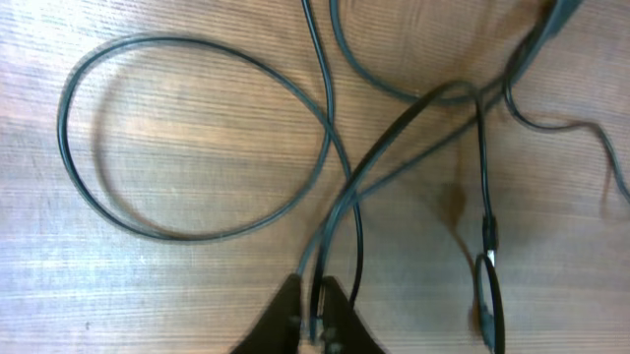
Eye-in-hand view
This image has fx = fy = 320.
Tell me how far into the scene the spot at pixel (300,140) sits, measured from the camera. Depth: 6.9 inches.
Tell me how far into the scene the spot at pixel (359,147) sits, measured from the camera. Depth: 7.2 inches.
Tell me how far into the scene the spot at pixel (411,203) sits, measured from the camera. Depth: 8.0 inches.
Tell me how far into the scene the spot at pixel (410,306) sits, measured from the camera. Depth: 9.1 inches.
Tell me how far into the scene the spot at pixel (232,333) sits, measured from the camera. Depth: 8.3 inches.
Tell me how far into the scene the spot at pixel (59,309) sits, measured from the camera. Depth: 7.2 inches.
